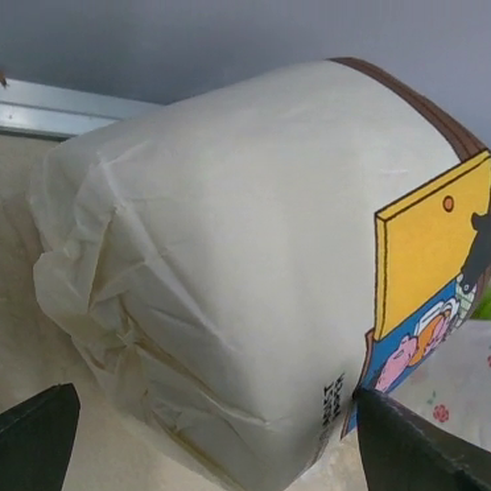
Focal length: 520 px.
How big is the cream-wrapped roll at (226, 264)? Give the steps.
True size ~ 12.4 cm
Endpoints: (101, 383), (411, 91)
Size in the image = sqrt((411 - 101)**2 + (383 - 91)**2) = 426 px
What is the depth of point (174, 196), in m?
0.111
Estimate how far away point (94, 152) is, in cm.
11.4
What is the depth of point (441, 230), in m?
0.143
